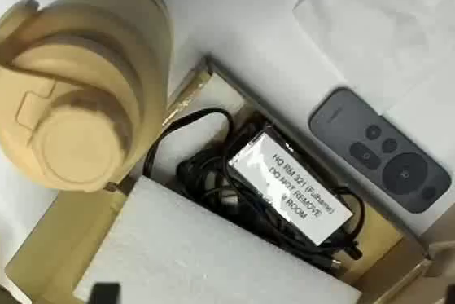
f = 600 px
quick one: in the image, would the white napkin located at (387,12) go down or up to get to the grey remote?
Down.

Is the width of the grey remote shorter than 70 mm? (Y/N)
Y.

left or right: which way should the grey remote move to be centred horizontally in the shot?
Left.

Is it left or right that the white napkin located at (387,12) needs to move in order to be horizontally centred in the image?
Left.

